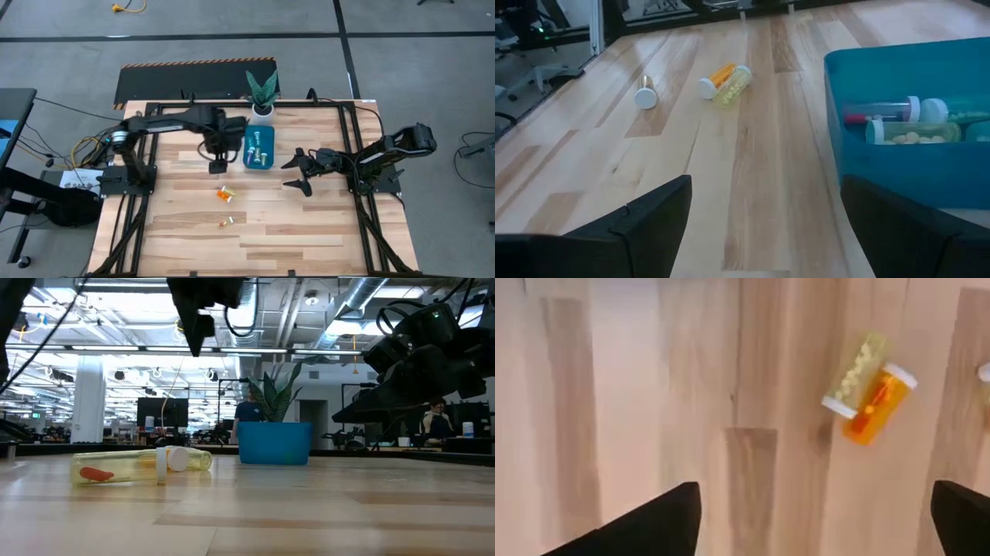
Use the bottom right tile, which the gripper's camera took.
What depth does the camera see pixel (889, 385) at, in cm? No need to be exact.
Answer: I'd estimate 27 cm.
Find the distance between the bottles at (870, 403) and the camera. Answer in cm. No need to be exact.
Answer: 28 cm, roughly.
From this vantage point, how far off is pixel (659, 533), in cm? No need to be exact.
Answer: It's 8 cm away.
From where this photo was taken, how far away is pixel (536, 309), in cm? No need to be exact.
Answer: Pixel (536, 309) sits about 27 cm away.
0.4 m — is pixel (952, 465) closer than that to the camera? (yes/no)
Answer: Yes
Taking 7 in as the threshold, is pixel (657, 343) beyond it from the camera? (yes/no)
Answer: Yes
